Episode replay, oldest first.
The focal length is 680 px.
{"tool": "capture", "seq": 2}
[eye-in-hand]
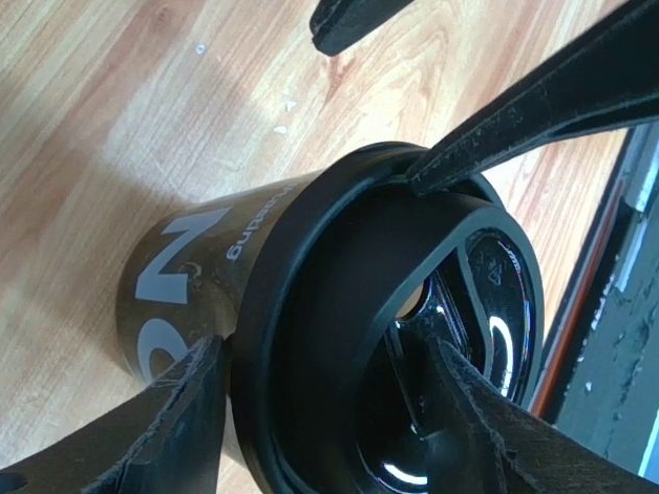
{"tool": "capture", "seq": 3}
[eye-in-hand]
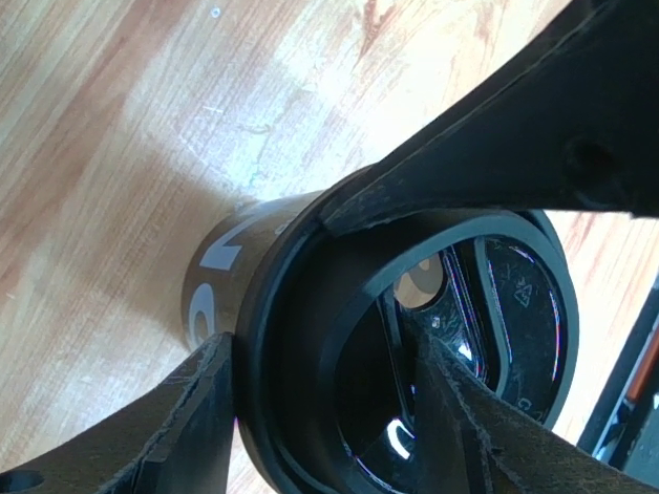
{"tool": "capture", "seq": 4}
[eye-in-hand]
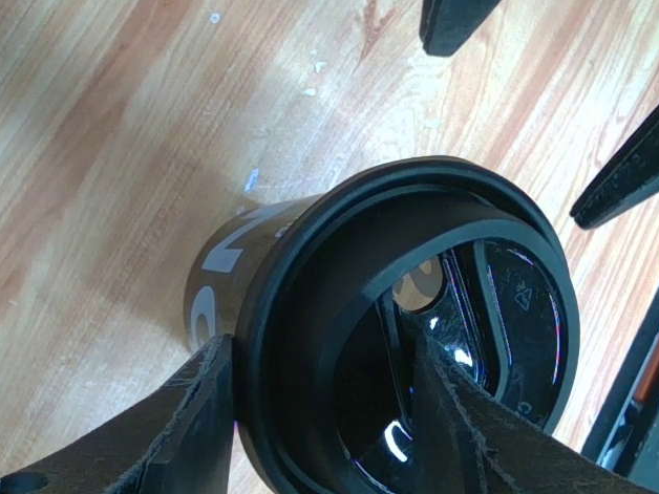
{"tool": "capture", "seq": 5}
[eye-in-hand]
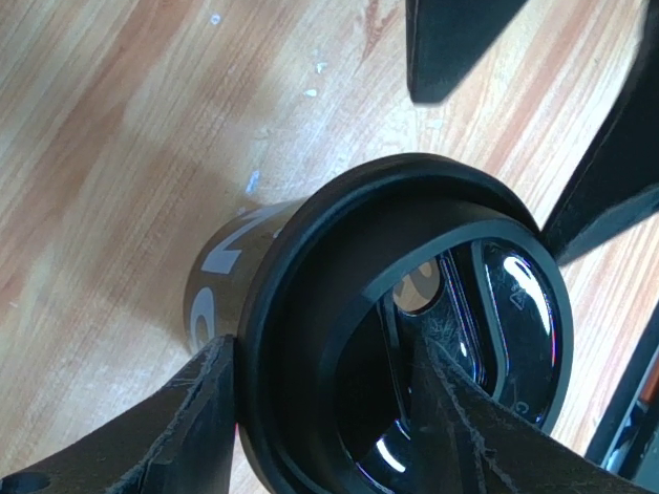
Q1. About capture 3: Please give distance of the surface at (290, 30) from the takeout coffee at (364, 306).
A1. Around 13.9 centimetres.

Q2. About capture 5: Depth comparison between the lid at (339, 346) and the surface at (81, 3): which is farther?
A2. The surface at (81, 3).

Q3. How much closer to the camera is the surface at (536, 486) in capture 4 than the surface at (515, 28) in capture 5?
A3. 21.0 centimetres.

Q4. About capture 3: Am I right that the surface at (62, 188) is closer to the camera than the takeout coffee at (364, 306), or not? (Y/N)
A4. N.

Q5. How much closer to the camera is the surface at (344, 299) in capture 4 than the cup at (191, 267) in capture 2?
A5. 3.7 centimetres.

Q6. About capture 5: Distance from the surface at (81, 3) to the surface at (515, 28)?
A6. Around 17.0 centimetres.

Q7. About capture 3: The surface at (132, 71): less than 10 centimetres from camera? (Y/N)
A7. N.

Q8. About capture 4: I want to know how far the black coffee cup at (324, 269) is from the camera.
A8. Around 13.7 centimetres.

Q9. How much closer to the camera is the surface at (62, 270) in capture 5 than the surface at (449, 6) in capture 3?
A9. 6.2 centimetres.

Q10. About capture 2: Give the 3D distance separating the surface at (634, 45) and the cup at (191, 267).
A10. Around 11.0 centimetres.

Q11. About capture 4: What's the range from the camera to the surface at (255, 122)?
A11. Around 23.5 centimetres.

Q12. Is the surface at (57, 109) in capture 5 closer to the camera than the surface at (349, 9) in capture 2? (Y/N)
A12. N.

